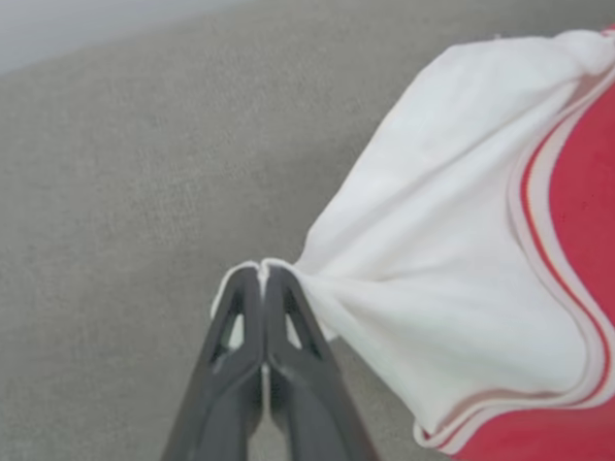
Along the viewing direction, how far away is the point at (153, 42)?
Answer:
about 37.6 centimeters
Report the depth value at the point at (381, 47).
Answer:
about 36.2 centimeters
Depth ordering question: the point at (28, 179) in front of the point at (595, 457) relative to the camera?
Answer:
no
Distance of the point at (125, 100) from camera < 21 centimeters?
Answer:
no
